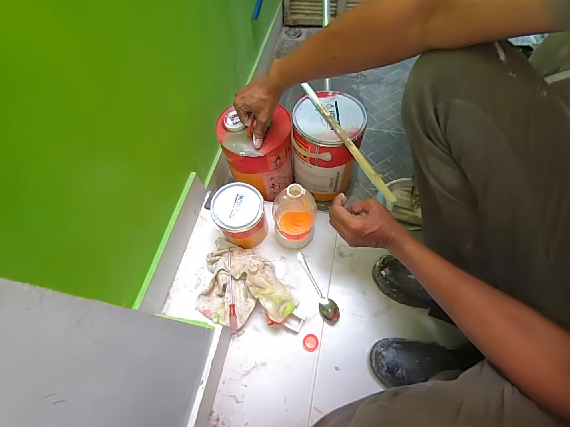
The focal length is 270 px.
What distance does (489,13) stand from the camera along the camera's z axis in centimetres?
23.9

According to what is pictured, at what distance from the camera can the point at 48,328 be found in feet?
0.519

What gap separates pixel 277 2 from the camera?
1.143 metres

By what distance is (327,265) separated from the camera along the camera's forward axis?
62.7 cm

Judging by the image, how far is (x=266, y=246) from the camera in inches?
25.88

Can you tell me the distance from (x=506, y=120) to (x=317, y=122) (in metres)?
0.387

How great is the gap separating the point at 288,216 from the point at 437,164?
320mm

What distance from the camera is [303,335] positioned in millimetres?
556

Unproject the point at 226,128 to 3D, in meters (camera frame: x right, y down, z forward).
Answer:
(-0.137, -0.198, 0.632)

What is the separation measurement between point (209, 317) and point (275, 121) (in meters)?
0.462

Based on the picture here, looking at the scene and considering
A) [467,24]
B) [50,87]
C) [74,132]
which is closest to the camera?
[467,24]

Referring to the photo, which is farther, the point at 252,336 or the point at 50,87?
the point at 50,87

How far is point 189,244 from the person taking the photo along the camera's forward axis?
66.9cm

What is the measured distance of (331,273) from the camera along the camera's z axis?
61.9cm

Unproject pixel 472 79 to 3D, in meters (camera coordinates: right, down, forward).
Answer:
(0.198, -0.142, 0.283)

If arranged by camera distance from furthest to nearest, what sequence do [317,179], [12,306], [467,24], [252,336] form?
[317,179] > [252,336] > [467,24] > [12,306]

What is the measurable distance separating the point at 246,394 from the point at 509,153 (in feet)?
1.894

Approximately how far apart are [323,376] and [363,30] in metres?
0.581

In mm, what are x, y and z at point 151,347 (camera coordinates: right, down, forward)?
(-135, 137, 272)

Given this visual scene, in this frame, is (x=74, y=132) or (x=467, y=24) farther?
(x=74, y=132)

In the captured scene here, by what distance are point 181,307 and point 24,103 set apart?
79.0cm

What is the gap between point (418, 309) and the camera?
22.66 inches

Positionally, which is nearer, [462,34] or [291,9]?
[462,34]
